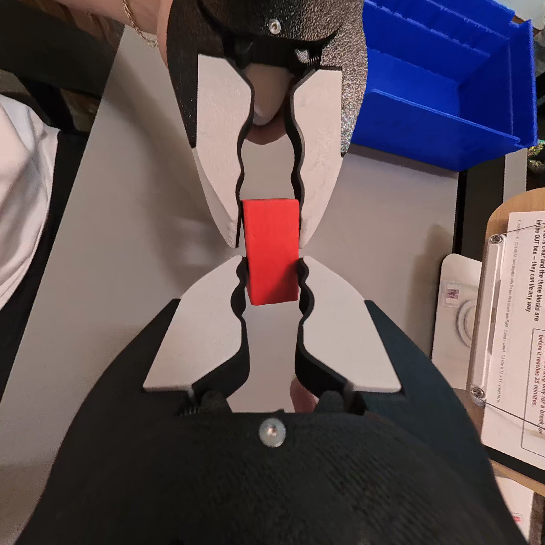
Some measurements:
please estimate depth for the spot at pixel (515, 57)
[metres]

Roughly 0.367 metres.

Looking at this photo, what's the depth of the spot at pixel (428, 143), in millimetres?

Roughly 356 millimetres.

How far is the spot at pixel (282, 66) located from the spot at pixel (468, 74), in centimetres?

Roughly 54.0 centimetres.

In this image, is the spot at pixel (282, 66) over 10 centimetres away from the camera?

Yes.

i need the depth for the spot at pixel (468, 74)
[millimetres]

Roughly 431 millimetres.

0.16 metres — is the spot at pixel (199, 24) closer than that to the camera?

Yes.

